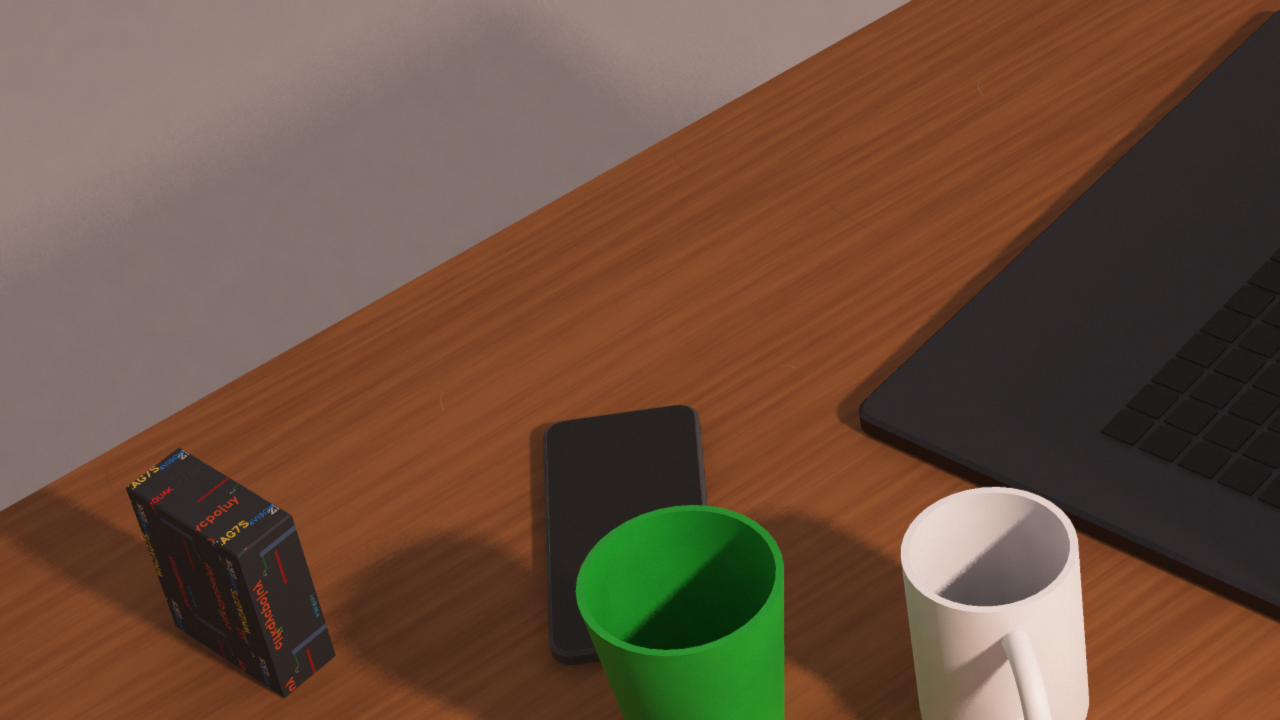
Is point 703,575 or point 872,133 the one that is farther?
point 872,133

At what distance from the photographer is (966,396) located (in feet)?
4.11

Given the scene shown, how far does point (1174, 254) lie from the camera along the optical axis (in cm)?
130.5

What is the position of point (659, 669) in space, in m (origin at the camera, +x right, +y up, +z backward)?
(0.007, -0.112, -1.047)

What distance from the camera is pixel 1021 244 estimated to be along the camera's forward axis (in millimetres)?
1345

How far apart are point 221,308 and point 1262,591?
142.9 centimetres

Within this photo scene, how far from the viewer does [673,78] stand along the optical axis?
2.59 meters

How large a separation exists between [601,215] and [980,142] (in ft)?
0.61

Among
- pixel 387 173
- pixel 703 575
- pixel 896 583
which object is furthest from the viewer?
pixel 387 173

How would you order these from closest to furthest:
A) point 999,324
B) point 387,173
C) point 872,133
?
point 999,324
point 872,133
point 387,173

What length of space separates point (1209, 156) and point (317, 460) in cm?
43.6

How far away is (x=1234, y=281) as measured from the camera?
1.28 meters

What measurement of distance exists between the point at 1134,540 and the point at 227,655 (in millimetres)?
377

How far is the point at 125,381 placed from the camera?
2.38m

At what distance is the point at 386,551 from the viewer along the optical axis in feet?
4.11

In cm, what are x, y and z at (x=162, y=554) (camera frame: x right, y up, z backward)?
(-19.7, -8.0, -119.7)

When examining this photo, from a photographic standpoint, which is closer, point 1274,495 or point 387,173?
point 1274,495

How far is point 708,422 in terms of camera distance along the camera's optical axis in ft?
4.21

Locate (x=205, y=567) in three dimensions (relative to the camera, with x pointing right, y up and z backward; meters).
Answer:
(-0.175, -0.084, -1.171)

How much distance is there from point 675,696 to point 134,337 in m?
1.44

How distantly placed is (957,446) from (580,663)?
0.19 m

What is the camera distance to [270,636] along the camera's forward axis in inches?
46.17

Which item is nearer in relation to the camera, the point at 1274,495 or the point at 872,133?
the point at 1274,495
